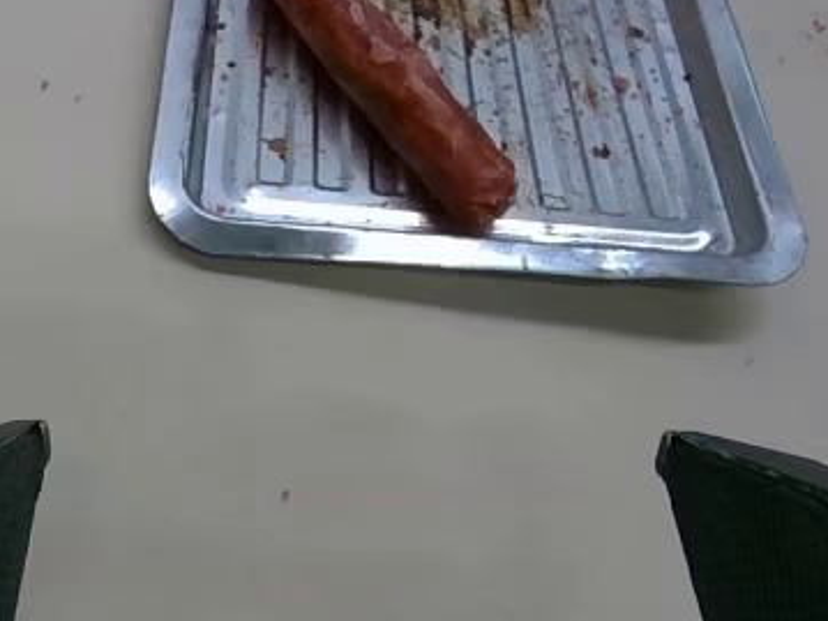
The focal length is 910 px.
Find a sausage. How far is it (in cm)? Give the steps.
Location: (381, 70)
Edge pixels: (351, 97), (416, 46)
Size in the image = √((416 − 351)² + (97 − 46)²) = 83 px
Physical size ≈ 1.7 cm
Depth = focal length × physical size / size in the image = 910 × 1.7 / 83 = 18.6 cm
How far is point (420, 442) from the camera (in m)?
0.15
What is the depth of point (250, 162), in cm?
18.0
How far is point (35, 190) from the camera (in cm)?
16.8
